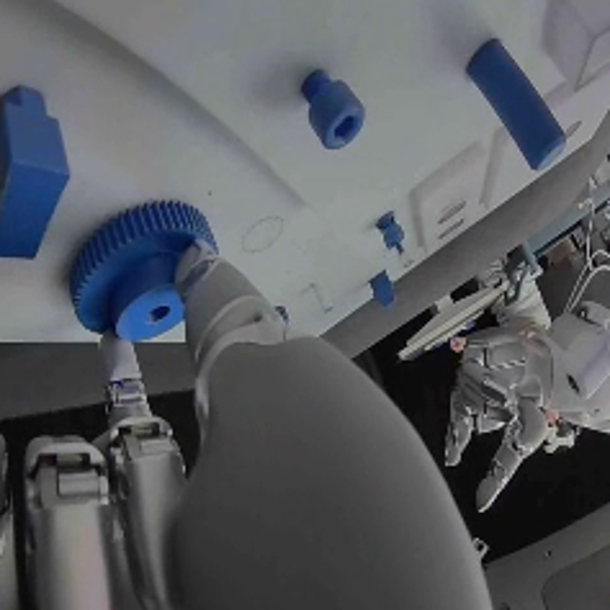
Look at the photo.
distance pixel x=420, y=258 and pixel x=60, y=392
(in inches) A rough figure will do. Just the number.
=> 13
Pixel x=196, y=207 from pixel x=29, y=371, distance in inches? A rough figure will do. Just the number.
=> 5
Tell me which of pixel x=289, y=279 and pixel x=196, y=207 sits nearer to the lens.
=> pixel x=196, y=207
What's the camera depth reading for pixel x=29, y=371 in inches? A rough figure will do. Just the number.
=> 6
how far between pixel x=289, y=279 and pixel x=240, y=114
(in inches) A rough figure will do. Just the number.
=> 6
